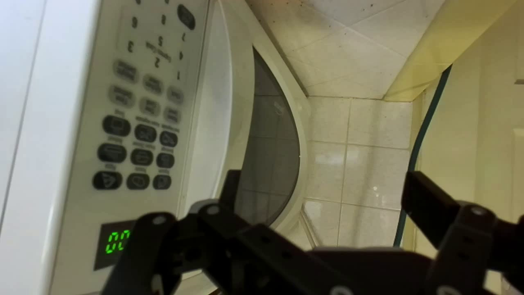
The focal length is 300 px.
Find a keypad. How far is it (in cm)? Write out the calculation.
Position in the image: (117, 127)
Edge pixels: (102, 123), (130, 128)
Span in the image = sqrt((130 - 102)**2 + (128 - 123)**2) = 28 px
Actual span ~ 1.3 cm
Distance from the camera = focal length * actual span / span in the image = 300 * 1.3 / 28 = 13.9 cm
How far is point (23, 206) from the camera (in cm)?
11.5
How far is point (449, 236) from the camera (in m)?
0.093
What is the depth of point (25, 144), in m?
0.118
